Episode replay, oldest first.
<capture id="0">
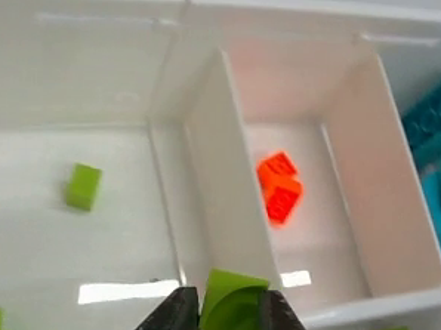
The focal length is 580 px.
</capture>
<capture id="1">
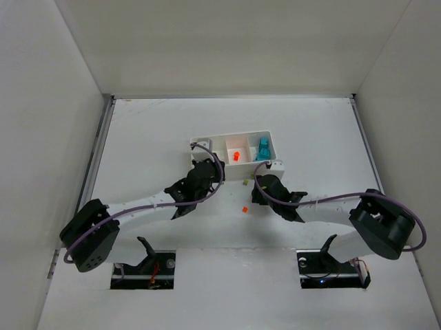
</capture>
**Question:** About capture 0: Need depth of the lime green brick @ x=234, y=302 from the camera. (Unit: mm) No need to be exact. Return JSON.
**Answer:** {"result_mm": 145}

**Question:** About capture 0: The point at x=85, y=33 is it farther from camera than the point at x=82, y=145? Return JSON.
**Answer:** {"result": false}

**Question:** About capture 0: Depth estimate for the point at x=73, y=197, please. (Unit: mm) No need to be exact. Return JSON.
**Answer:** {"result_mm": 280}

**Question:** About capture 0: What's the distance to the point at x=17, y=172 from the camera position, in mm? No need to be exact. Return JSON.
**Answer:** {"result_mm": 289}

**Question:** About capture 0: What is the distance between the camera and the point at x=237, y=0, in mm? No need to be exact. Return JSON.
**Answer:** {"result_mm": 256}

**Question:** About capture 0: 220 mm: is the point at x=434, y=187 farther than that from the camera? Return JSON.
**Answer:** {"result": true}

